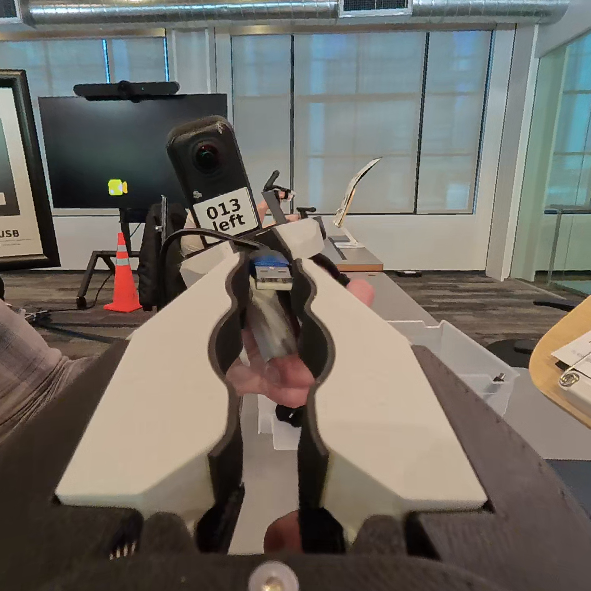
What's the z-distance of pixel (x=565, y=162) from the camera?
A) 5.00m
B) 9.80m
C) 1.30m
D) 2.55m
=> A) 5.00m
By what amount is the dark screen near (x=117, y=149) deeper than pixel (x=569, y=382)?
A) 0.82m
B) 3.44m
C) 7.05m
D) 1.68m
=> B) 3.44m
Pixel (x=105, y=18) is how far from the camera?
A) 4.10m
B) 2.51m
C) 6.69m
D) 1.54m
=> A) 4.10m
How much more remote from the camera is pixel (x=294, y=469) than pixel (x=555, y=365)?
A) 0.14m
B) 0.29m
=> A) 0.14m
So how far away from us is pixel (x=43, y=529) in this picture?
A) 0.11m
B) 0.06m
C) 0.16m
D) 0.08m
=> B) 0.06m
